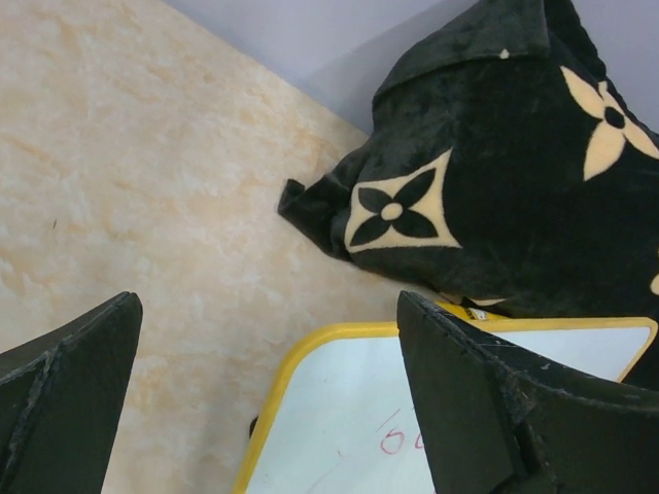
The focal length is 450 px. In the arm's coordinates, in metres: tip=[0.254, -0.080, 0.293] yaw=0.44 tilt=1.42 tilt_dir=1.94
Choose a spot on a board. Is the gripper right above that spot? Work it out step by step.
Board: at (335, 443)
Where the gripper would land: (110, 423)
Offset right in the picture ≈ 0.091 m
Offset up in the picture ≈ -0.029 m
Picture right, in the arm's axes = (cos(yaw), sin(yaw)) = (cos(0.44), sin(0.44)) = (0.905, 0.426)
Picture up, in the arm's axes = (-sin(yaw), cos(yaw)) = (-0.426, 0.905)
Move = offset right × picture right + offset up × picture up = 0.091 × (0.905, 0.426) + (-0.029) × (-0.426, 0.905) = (0.095, 0.013) m
Goal = tip + move = (0.254, -0.080) + (0.095, 0.013) = (0.349, -0.067) m
Distance to move = √(0.095² + 0.013²) = 0.096 m
Lined up (within 0.02 m)? 0.096 ≥ 0.02, so no
